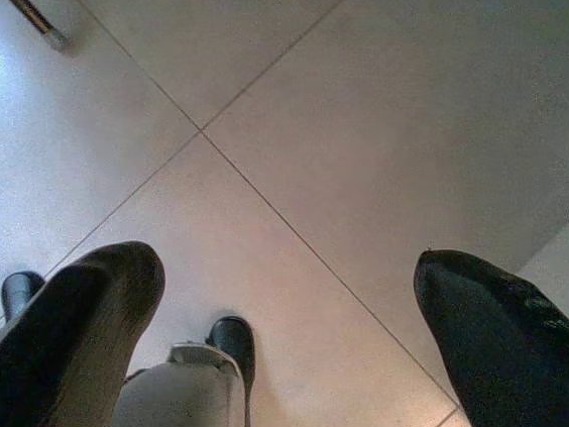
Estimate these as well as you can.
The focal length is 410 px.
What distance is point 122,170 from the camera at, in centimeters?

62.6 cm

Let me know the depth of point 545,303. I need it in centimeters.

6.9 cm

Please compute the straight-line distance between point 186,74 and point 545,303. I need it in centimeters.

63.6 cm

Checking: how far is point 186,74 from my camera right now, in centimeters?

62.9 cm

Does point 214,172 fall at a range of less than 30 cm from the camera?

nope

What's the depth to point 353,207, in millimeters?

630 mm

